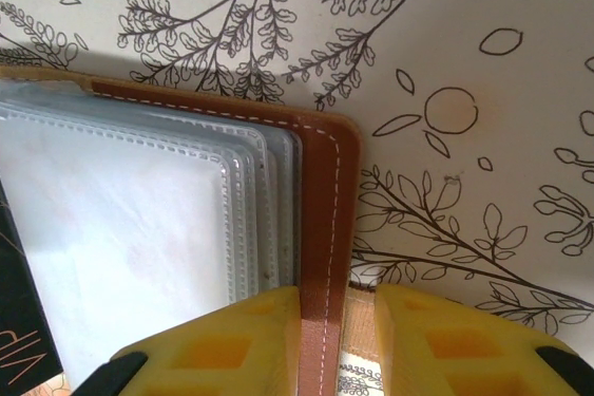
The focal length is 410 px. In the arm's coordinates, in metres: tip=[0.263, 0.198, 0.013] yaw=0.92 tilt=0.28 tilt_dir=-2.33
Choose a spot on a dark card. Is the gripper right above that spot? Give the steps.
Dark card: at (14, 316)
Spot straight below the gripper: (338, 303)
Gap right in the picture ≈ -0.085 m
Gap up in the picture ≈ -0.013 m
Picture right, in the arm's axes = (cos(yaw), sin(yaw)) = (cos(0.92), sin(0.92)) = (0.606, 0.796)
Picture up, in the arm's axes = (-sin(yaw), cos(yaw)) = (-0.796, 0.606)
Move = gap right · picture right + gap up · picture up = -0.085 · (0.606, 0.796) + (-0.013) · (-0.796, 0.606) = (-0.041, -0.076) m
New position = tip + move = (0.263, 0.198) + (-0.041, -0.076) = (0.222, 0.122) m
Length of the move = √((-0.041)² + (-0.076)²) = 0.086 m
Lined up (within 0.02 m)? 0.086 ≥ 0.02, so no
